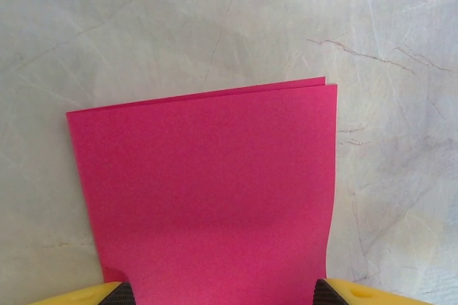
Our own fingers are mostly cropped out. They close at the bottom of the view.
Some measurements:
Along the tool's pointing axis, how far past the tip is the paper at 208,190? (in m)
approx. 0.017 m
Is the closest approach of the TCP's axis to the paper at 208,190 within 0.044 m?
yes
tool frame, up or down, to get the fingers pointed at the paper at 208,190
up
